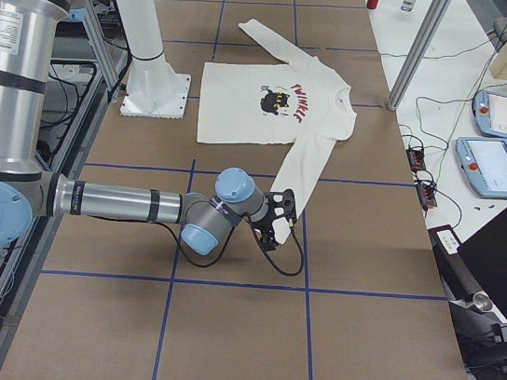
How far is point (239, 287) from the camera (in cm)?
100.9
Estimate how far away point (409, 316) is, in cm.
96.4
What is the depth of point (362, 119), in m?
1.41
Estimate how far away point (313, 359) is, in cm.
90.1
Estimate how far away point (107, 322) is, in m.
0.95
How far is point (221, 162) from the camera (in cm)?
127.6
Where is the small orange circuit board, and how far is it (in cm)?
(415, 156), 138.1 cm
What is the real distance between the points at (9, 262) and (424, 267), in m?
1.92
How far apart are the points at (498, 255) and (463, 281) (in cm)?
22.0
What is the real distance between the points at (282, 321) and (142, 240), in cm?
49.4
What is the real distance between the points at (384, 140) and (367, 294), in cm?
63.4
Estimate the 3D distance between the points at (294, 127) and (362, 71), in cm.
49.8
